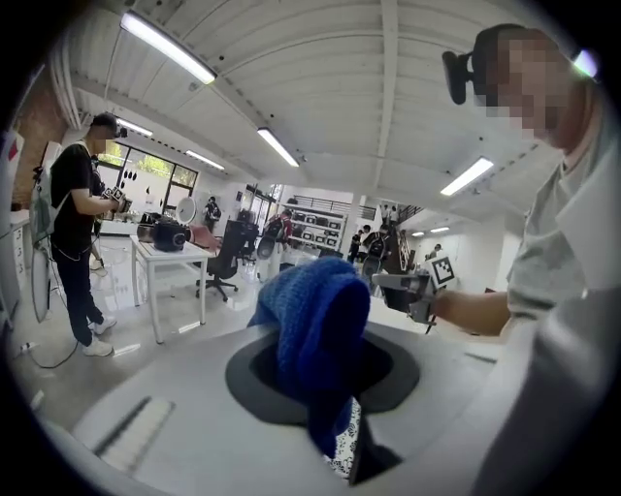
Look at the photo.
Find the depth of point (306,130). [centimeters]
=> 211.1
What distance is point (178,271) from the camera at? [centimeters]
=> 107.6
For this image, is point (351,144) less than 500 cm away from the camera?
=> yes
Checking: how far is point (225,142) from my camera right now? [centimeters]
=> 276.2
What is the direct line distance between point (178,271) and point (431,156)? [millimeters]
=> 3687
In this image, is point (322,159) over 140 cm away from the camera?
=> yes
